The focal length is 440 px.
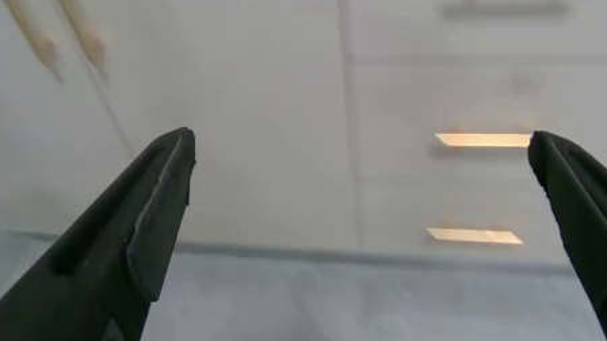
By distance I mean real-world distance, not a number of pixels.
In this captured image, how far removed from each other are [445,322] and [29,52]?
84.8cm

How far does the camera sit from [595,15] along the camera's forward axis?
1.585 ft

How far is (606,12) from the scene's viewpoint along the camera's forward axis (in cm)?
47.9

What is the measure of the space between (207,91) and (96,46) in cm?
16.5

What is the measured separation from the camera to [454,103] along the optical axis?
60.0 cm

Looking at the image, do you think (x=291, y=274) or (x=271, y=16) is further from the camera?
(x=291, y=274)

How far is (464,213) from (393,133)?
20.8 centimetres

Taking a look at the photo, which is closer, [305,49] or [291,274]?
[305,49]

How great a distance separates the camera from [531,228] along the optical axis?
74.1 cm

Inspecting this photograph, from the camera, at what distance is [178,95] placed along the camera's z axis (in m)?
0.68

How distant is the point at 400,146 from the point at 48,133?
602mm

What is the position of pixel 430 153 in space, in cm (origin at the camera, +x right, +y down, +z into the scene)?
(19.5, -2.6, 66.9)

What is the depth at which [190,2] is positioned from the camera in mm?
570

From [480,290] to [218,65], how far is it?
67.5 centimetres

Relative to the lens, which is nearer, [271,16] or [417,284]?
[271,16]

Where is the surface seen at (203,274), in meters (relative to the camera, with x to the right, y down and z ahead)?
(-0.217, 0.230, 1.017)

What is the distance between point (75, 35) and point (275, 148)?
12.91 inches

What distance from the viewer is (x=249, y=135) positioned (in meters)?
0.71

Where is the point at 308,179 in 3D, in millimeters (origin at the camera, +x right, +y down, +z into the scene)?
(11, 14, 761)

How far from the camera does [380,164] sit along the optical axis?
704 millimetres

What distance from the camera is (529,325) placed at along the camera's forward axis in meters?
0.84
